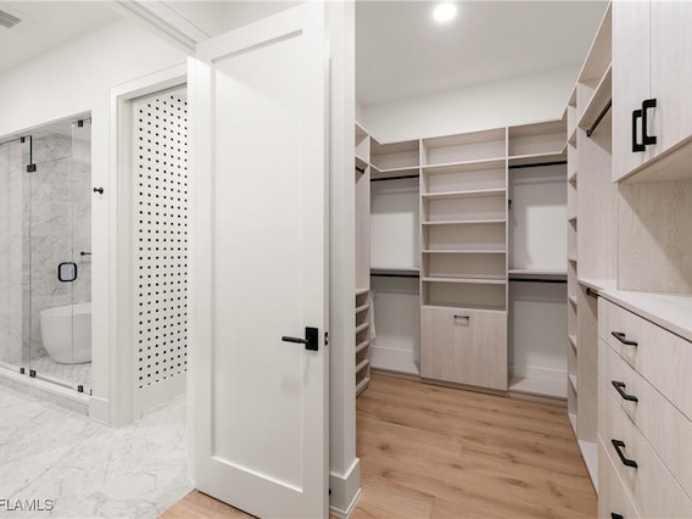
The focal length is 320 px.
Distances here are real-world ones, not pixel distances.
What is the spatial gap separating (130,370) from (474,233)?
3227mm

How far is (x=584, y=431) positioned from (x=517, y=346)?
3.72 ft

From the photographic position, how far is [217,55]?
1.62 metres

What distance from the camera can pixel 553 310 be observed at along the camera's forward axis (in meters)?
3.02

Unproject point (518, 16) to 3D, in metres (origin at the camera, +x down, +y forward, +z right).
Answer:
(-1.76, 2.27, 1.26)

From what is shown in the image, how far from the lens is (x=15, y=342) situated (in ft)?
10.3

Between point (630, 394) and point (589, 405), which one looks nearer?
point (630, 394)

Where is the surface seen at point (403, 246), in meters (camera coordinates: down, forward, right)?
(-0.15, 3.66, 0.68)

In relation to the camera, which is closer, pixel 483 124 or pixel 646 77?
pixel 646 77

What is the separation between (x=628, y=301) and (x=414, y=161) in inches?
110

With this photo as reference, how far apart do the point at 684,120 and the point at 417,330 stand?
3.00m

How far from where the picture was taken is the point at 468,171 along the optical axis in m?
3.29

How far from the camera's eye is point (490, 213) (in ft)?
10.6

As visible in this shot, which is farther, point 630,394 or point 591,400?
point 591,400

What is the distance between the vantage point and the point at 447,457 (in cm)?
203

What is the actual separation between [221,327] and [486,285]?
262cm

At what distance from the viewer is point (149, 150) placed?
8.20 ft

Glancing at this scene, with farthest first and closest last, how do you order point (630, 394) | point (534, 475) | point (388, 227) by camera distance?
point (388, 227) > point (534, 475) > point (630, 394)

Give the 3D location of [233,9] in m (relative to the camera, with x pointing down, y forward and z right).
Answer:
(-1.38, 1.80, -0.62)

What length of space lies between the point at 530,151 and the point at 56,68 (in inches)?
165

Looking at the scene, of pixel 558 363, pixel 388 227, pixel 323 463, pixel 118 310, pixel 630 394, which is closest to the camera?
pixel 630 394

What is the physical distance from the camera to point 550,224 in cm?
303

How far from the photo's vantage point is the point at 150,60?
220 cm
